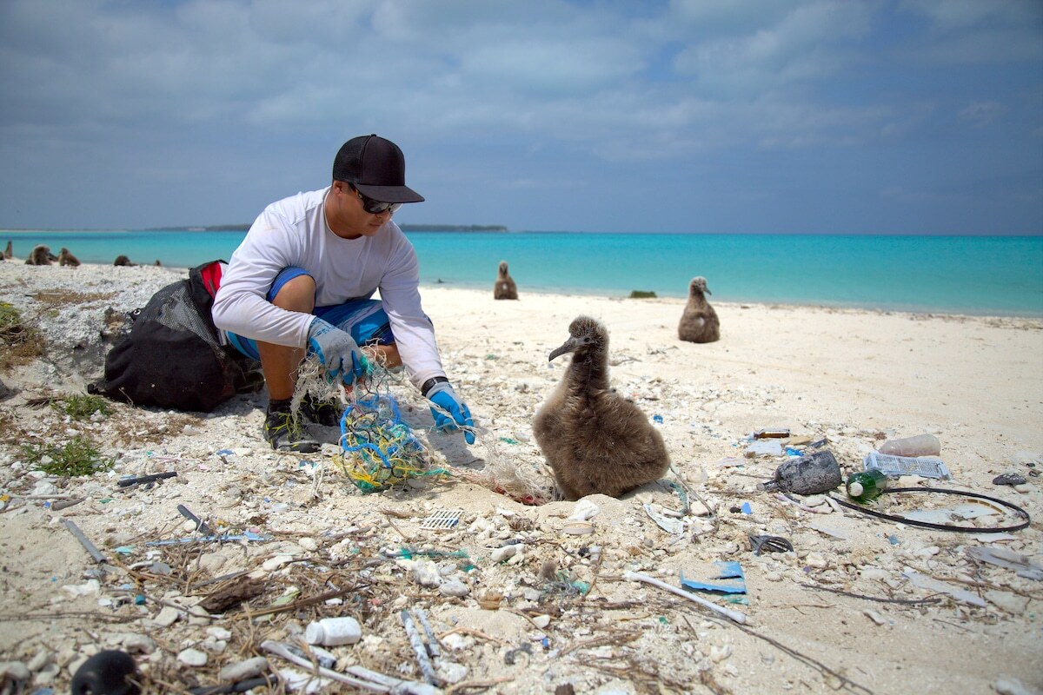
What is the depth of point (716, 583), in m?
2.707
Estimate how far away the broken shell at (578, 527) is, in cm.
317.2
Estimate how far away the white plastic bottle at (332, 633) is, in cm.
222.5
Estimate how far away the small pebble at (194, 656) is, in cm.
207.4
